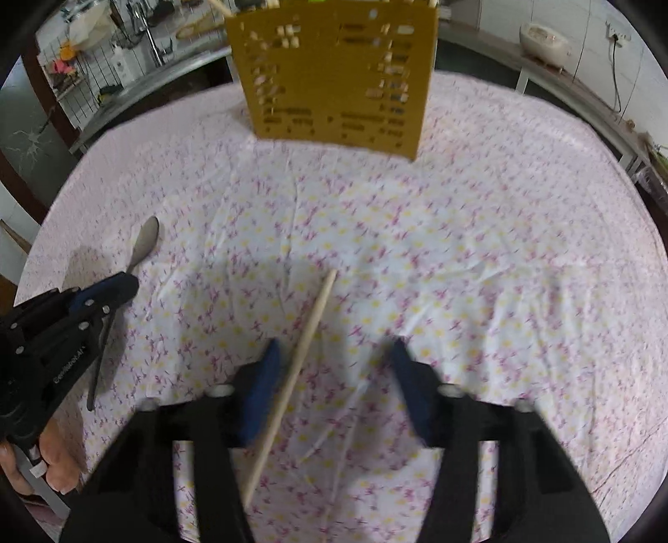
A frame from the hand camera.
(1) What is the depth value of point <383, 484>? Tell me briefly.
Solution: 0.094 metres from the camera.
(2) How far off is point <142, 331> from whoever took this picture? Tell me briefly.
Solution: About 0.136 metres.
(3) depth check: point <307, 82> beyond point <206, 411>? Yes or no?
Solution: Yes
(4) Range to point <538, 397>? Answer in a sentence.
Solution: It's about 0.102 metres away.
(5) What's the camera's distance to point <447, 224>? Tell me briefly.
Solution: About 0.157 metres from the camera.
(6) What's the distance from my viewpoint to point <522, 269>? Tell me briefly.
Solution: Maybe 0.138 metres.
